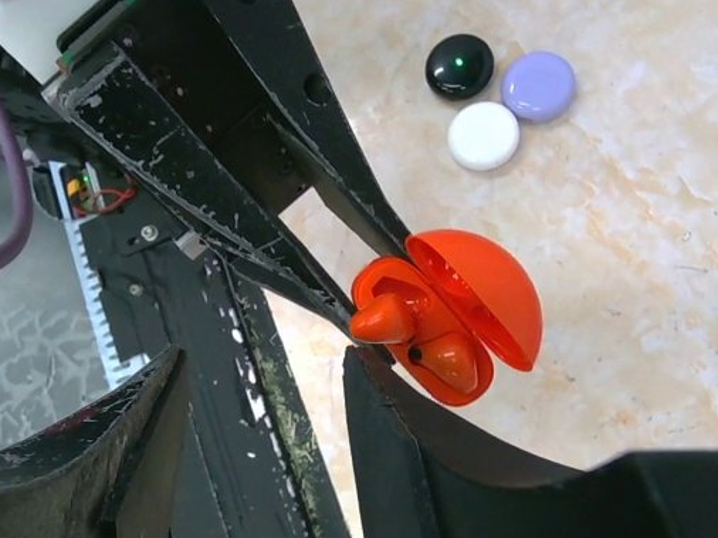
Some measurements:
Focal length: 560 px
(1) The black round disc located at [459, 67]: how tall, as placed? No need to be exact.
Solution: Its top is 0.02m up.
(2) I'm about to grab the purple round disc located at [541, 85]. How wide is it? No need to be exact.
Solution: My estimate is 0.05m.
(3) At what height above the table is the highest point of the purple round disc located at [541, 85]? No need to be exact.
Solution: It reaches 0.02m.
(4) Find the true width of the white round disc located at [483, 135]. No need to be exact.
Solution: My estimate is 0.05m.
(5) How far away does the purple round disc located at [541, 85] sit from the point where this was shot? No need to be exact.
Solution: 0.39m, roughly.
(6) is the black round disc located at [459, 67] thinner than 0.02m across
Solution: No
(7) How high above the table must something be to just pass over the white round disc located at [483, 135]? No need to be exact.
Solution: It reaches 0.02m.
